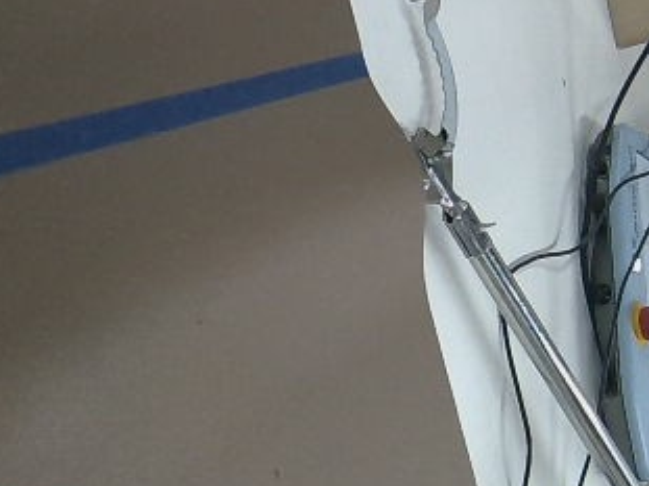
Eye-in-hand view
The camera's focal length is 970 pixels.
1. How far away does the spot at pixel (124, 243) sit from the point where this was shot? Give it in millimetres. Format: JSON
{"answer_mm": 271}
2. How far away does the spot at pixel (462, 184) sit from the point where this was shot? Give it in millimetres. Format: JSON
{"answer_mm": 650}
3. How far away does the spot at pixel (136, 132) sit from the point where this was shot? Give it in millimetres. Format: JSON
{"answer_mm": 281}
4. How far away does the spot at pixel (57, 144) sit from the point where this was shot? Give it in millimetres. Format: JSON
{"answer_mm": 258}
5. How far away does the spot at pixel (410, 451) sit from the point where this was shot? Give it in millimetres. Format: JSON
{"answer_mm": 369}
